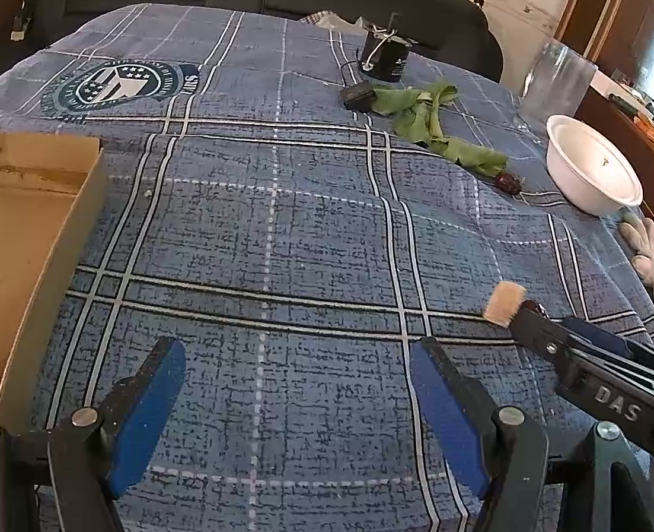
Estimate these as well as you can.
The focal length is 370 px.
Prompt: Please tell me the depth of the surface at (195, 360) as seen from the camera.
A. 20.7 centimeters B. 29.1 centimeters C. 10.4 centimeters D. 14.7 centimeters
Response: D

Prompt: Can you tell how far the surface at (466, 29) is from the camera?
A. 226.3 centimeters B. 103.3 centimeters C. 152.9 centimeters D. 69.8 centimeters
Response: B

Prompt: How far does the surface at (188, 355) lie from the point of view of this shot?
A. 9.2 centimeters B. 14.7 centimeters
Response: B

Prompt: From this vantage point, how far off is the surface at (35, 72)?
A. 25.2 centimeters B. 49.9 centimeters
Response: A

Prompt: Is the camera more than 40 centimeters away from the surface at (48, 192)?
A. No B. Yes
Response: A

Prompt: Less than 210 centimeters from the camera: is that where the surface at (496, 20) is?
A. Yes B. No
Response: A

